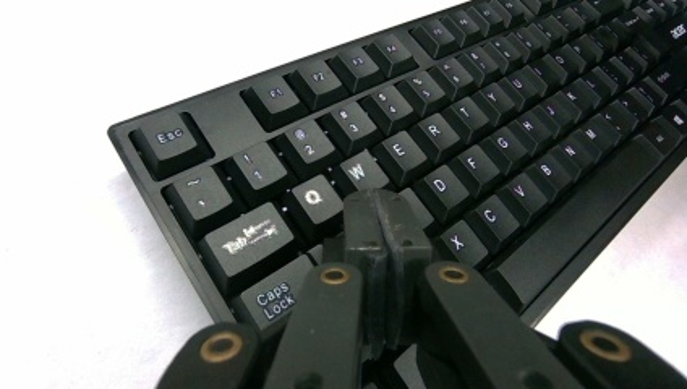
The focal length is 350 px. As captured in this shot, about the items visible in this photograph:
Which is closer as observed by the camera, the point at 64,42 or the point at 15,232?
the point at 15,232

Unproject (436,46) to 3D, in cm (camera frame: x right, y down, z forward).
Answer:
(4.1, -6.6, 15.5)

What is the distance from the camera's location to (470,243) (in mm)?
117

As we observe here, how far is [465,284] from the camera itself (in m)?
0.066

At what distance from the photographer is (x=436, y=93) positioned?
14.2 centimetres

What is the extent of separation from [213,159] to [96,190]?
0.042 meters

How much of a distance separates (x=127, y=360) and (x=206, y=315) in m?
0.023

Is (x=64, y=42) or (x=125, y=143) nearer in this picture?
(x=125, y=143)

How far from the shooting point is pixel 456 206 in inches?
4.81

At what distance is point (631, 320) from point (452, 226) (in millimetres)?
93

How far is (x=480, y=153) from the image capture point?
0.134m

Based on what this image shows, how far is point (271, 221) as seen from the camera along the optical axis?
0.103 meters

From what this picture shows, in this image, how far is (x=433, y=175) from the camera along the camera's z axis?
0.125m

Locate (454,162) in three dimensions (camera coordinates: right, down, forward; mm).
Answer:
(41, -12, 131)

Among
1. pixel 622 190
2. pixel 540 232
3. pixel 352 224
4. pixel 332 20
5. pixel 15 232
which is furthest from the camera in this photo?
pixel 332 20

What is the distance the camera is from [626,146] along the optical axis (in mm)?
160

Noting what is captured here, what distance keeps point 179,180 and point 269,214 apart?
2.8 centimetres

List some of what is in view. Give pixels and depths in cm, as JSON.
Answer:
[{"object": "keyboard", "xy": [488, 122], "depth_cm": 14.3}]
